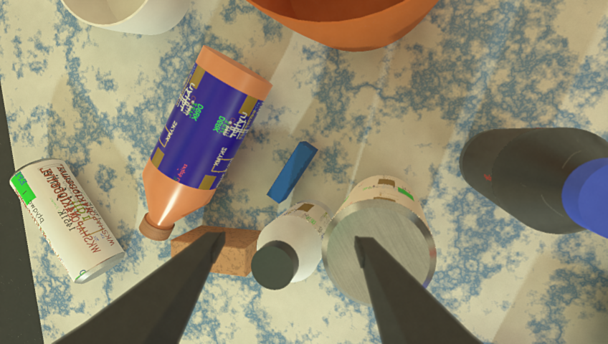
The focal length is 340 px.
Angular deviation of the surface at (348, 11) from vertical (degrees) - 90°
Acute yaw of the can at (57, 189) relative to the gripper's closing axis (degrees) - 51°
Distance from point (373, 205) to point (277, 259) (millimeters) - 75 mm
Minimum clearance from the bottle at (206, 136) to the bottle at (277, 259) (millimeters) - 66 mm
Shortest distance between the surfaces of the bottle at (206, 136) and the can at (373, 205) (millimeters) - 106 mm
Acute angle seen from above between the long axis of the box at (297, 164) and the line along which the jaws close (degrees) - 59°
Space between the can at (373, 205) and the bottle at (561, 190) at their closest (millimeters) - 41 mm
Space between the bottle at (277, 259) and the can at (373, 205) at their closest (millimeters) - 12 mm
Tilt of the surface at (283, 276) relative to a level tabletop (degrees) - 0°
